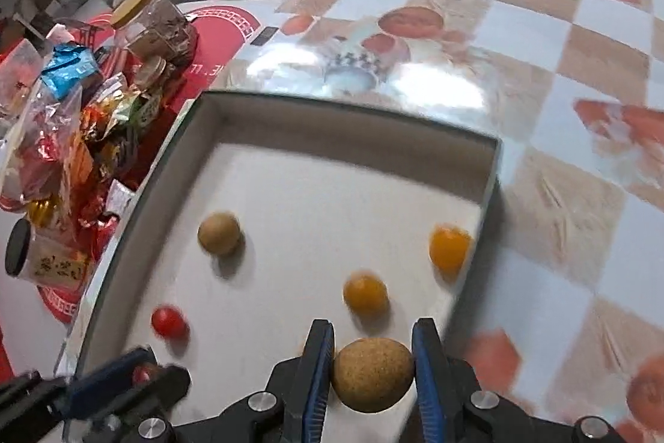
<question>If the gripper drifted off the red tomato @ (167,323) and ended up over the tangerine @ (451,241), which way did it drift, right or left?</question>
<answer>right</answer>
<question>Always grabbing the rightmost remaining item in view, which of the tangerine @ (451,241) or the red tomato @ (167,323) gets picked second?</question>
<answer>the red tomato</answer>
